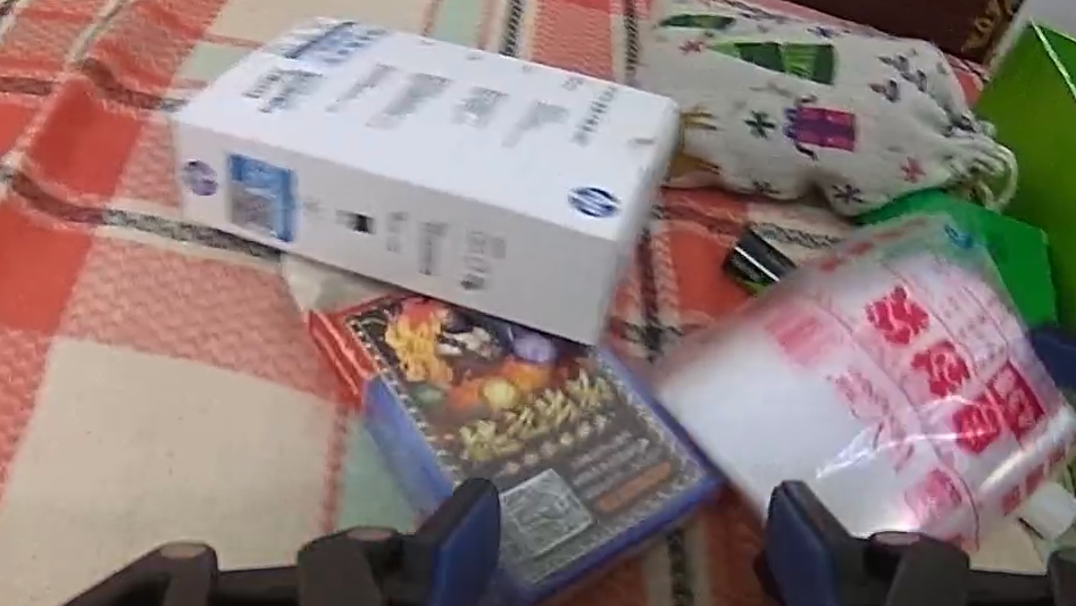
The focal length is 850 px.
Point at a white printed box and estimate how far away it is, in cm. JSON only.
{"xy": [425, 183], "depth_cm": 17.1}
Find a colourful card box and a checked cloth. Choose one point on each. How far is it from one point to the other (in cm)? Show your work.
Colourful card box: at (540, 443), depth ≈ 17.8 cm
Checked cloth: at (28, 205), depth ≈ 18.4 cm
Offset across the image ≈ 15.2 cm
Depth offset = 18.4 − 17.8 = 0.6 cm
Distance = √(offset across the image² + depth offset²) = √(15.2² + 0.6²) = 15.2 cm
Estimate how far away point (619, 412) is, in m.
0.189
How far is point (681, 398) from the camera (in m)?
0.198
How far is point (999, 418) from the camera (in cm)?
19.0
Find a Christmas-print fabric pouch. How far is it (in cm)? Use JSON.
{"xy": [800, 116], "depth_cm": 25.4}
